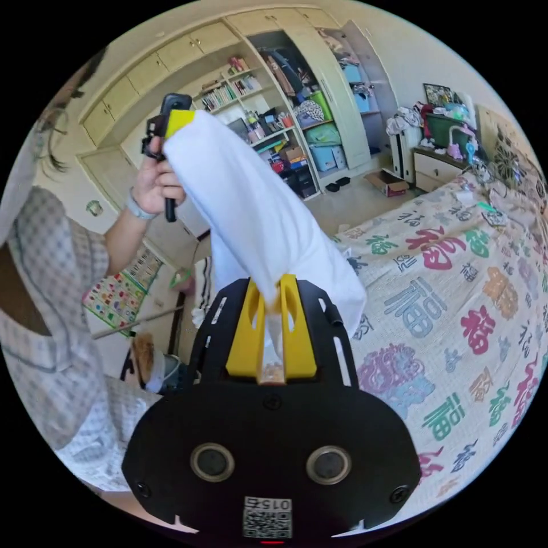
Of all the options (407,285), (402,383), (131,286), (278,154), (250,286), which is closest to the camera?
(250,286)

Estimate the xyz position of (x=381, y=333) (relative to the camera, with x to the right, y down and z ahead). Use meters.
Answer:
(0.264, 0.140, 0.342)

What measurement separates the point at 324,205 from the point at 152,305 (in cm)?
213.0

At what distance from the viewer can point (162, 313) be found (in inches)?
56.61

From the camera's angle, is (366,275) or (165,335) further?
(165,335)

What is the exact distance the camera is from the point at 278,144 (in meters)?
1.475

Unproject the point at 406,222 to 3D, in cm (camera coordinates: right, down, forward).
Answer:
(52.8, -22.4, 50.5)

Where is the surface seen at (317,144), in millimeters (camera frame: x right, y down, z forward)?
(489, -1591, 1508)

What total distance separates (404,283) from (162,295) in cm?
203.0

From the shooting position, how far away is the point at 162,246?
1.802 meters

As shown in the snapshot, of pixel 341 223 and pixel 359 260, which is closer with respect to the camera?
pixel 359 260

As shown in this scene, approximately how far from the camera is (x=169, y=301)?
1597 mm

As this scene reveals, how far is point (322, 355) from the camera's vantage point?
0.064m

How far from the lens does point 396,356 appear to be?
11.46 inches

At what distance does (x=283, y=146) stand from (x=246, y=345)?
84.79 inches

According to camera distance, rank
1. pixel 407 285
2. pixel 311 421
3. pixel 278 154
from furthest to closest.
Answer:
pixel 278 154, pixel 407 285, pixel 311 421

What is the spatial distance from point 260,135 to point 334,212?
120.0 cm

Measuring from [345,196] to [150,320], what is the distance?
2.441 metres

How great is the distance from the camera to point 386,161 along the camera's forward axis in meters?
1.592

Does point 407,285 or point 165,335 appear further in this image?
point 165,335

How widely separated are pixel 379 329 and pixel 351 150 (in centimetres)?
214.0

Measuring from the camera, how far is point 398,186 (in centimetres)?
112.9

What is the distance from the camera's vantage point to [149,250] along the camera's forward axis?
62.23 inches
